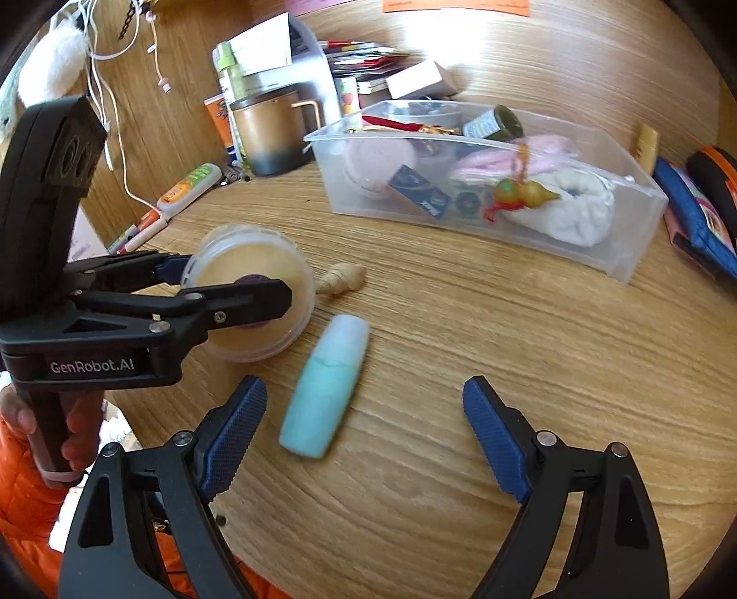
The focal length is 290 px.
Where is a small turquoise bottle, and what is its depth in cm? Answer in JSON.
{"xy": [328, 377], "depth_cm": 12.3}
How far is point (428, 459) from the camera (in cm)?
10.6
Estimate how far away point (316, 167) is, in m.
0.332
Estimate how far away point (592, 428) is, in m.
0.095
